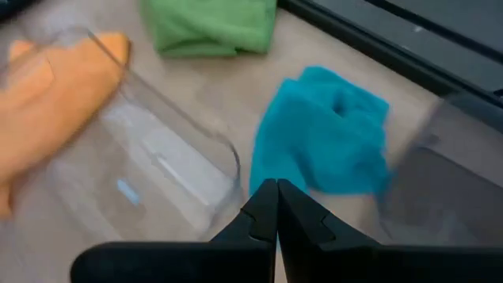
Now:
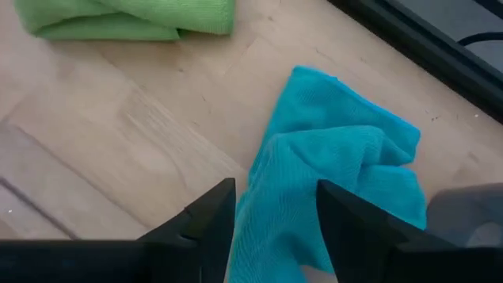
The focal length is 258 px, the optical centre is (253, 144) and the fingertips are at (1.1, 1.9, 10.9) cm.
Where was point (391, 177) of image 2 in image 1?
[360, 117]
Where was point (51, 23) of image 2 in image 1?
[169, 45]
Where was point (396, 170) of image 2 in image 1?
[363, 114]
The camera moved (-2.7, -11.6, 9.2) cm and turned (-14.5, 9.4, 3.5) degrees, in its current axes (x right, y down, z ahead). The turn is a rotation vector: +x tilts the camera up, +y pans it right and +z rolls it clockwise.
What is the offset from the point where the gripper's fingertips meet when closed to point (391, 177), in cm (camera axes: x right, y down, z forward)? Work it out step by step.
Same point in image 1: (360, 117)
Lens distortion: small
Without the rotation = (360, 117) rotated by (14.5, -9.4, -3.5) degrees = (314, 46)
Shift in y = 46 - 177 = -131 px
Pixels from centre = 46 - 144 = -98 px
Depth = (focal length * move down - pixels from centre * move ahead) / shift = (258 * (-11.6) - (-98) * 9.2) / (-131) = (-2992.8 - (-901.6)) / (-131) = -2091.2 / (-131) = 16.0 cm
Right of the camera ≈ 8.7 cm
Down from the camera ≈ 2.1 cm
From the fingertips = (right, down, depth) - fingertips = (8.7, 2.1, 16.0) - (1.1, 1.9, 10.9) = (7.6, 0.2, 5.1) cm
Between the fingers? no
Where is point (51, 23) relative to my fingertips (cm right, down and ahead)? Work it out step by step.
Same point in image 1: (169, 45)
Lens distortion: small
Without the rotation = (169, 45) rotated by (14.5, -9.4, -3.5) degrees = (92, -44)
Shift in y = -44 - 23 = -67 px
Pixels from centre = -44 - 144 = -188 px
Depth = (focal length * move down - pixels from centre * move ahead) / shift = (258 * (-11.6) - (-188) * 9.2) / (-67) = (-2992.8 - (-1729.6)) / (-67) = -1263.2 / (-67) = 18.9 cm
Right of the camera ≈ -15.0 cm
Down from the camera ≈ -8.9 cm
From the fingertips = (right, down, depth) - fingertips = (-15.0, -8.9, 18.9) - (1.1, 1.9, 10.9) = (-16.1, -10.8, 8.0) cm
Between the fingers? no
